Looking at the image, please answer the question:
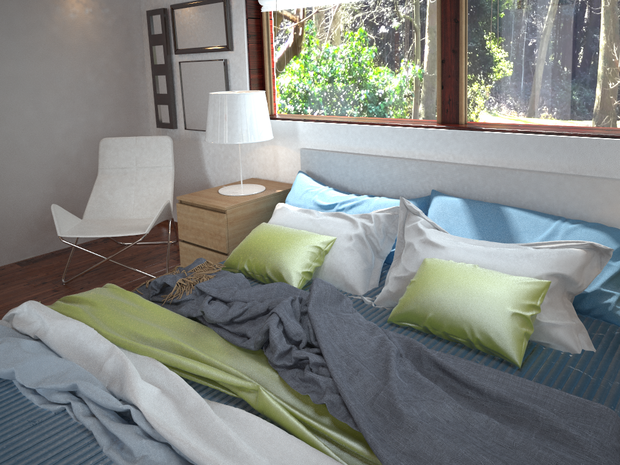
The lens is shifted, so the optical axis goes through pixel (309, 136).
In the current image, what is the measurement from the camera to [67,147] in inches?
149

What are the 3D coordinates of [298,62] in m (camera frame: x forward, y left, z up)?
(3.35, 0.07, 0.47)

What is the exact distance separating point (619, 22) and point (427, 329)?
1.48 meters

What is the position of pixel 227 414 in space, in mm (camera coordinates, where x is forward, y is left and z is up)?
(1385, 215, -729)

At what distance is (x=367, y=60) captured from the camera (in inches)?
118

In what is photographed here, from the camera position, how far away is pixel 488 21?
2.53m

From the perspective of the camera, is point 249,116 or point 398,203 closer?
point 398,203

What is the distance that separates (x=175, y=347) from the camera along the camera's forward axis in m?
1.66

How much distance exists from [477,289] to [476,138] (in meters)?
0.93

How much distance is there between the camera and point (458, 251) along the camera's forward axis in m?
1.97

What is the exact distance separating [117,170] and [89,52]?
3.04 feet

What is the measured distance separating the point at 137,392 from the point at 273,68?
2.39m

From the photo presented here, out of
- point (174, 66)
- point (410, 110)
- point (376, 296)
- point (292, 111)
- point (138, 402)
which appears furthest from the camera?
point (174, 66)

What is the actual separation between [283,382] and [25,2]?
315 centimetres

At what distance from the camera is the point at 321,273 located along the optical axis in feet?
7.45

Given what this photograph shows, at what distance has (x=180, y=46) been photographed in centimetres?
384

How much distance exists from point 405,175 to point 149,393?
65.6 inches

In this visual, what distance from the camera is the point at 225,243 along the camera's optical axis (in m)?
2.81

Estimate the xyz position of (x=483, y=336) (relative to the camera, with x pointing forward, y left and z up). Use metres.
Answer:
(1.66, -0.54, -0.63)

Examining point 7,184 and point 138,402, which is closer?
point 138,402

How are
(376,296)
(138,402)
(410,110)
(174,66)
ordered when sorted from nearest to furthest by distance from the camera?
(138,402), (376,296), (410,110), (174,66)

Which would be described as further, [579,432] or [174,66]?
[174,66]

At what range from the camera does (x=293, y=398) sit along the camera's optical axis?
1.41m
